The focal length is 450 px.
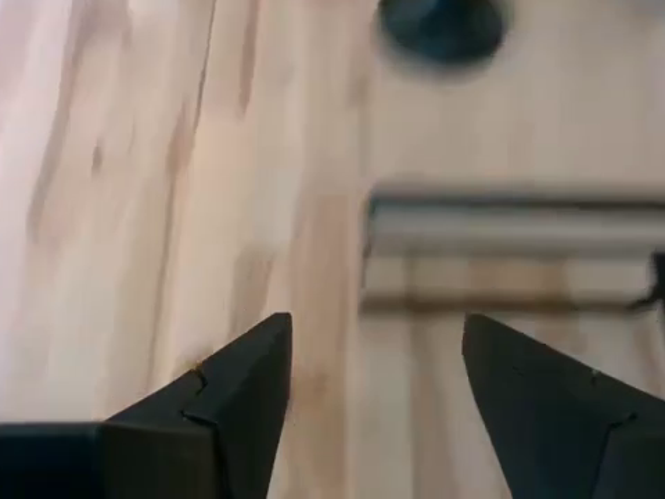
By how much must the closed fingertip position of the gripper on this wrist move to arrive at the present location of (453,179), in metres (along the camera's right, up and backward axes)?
(0.045, 0.053, -0.102)

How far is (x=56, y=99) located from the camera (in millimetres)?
419

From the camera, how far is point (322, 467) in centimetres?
30.3

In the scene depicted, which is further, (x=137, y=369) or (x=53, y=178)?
(x=53, y=178)

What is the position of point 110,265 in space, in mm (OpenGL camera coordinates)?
(-178, -13, -359)

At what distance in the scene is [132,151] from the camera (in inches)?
15.61

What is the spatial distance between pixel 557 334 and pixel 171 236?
311 millimetres

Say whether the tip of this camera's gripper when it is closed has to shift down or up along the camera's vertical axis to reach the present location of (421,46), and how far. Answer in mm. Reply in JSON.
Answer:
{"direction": "up", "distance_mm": 123}

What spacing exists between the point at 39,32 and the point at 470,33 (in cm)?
43.9

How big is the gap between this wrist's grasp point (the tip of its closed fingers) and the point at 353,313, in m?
0.233

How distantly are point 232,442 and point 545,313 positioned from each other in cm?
32.5

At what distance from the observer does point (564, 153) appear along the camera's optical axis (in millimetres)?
215

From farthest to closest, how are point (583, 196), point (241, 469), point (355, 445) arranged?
point (355, 445), point (583, 196), point (241, 469)

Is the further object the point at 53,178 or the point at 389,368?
the point at 53,178

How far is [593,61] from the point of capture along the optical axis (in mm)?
236

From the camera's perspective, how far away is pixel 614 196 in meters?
0.206

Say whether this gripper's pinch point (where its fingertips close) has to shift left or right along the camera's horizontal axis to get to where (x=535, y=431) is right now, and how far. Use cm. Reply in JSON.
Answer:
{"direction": "right", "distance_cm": 2.3}

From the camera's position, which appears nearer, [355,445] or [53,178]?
[355,445]

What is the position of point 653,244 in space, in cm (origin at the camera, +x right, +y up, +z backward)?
(14.6, 0.2, -20.0)

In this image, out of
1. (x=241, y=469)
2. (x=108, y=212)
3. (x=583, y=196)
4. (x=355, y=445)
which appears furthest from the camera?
(x=108, y=212)

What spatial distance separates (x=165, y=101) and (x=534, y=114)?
32.6 centimetres

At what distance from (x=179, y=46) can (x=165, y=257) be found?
21.9 centimetres

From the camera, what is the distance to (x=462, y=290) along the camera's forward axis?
0.345m

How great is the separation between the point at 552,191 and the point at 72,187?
372mm

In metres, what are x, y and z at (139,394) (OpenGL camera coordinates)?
(-0.139, -0.105, -0.323)

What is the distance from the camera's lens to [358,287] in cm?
34.7

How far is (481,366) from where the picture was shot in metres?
0.095
